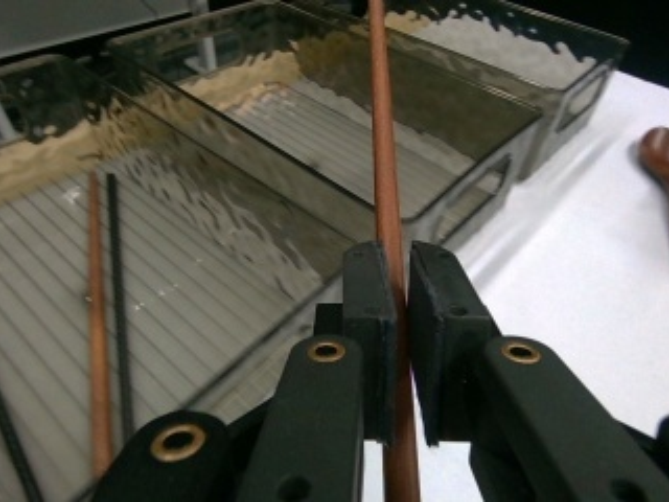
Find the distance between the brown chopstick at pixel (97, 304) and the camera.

Approx. 0.252 meters.

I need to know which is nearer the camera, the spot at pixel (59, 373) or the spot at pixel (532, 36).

The spot at pixel (59, 373).

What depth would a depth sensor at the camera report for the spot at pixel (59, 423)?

Approx. 0.212 meters.

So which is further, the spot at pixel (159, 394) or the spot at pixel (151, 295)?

The spot at pixel (151, 295).

